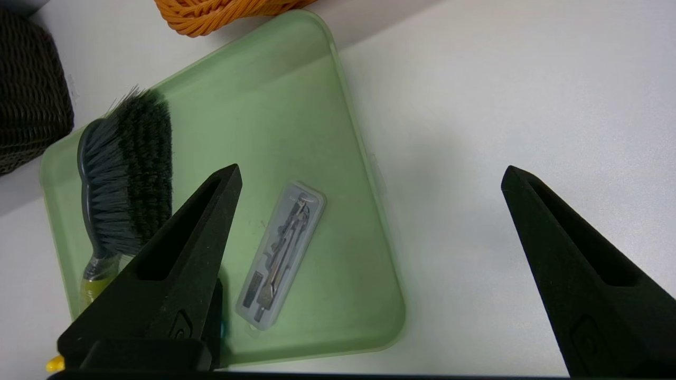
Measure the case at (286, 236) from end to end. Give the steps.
Actual size: about 12.6 cm
Edge pixels: (249, 324), (308, 187)
Size in pixels = sqrt((308 - 249)^2 + (324 - 187)^2) = 149 px
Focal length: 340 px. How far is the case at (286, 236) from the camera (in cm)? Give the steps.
Depth = focal length * actual size / size in pixels = 340 * 12.6 / 149 = 28.8 cm
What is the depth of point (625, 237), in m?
0.203
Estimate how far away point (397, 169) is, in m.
0.253
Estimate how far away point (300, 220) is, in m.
0.269
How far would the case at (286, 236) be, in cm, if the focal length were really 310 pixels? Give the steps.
Depth = focal length * actual size / size in pixels = 310 * 12.6 / 149 = 26.2 cm
